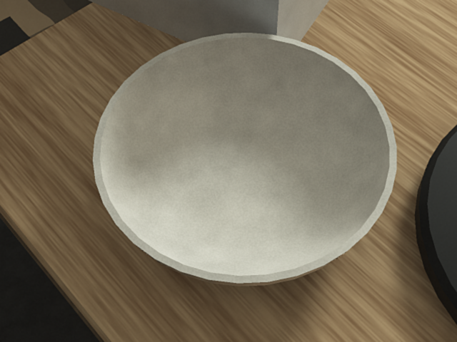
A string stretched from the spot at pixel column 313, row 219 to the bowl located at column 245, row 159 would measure 4.5 cm.
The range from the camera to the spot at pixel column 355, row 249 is 28.6 cm.
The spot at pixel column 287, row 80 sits 31.5 cm from the camera.
